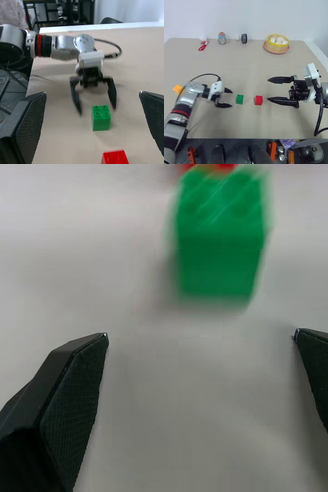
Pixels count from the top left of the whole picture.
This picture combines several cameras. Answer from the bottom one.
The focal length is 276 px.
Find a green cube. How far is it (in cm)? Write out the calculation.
Position in the image: (219, 232)
Edge pixels: (174, 225), (267, 234)
Size in the image = sqrt((267 - 174)**2 + (234 - 225)**2) = 93 px
True size ~ 2.8 cm
Depth = focal length * true size / size in the image = 276 * 2.8 / 93 = 8.3 cm
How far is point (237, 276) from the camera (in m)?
0.097
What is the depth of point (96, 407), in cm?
8.7
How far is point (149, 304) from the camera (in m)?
0.105
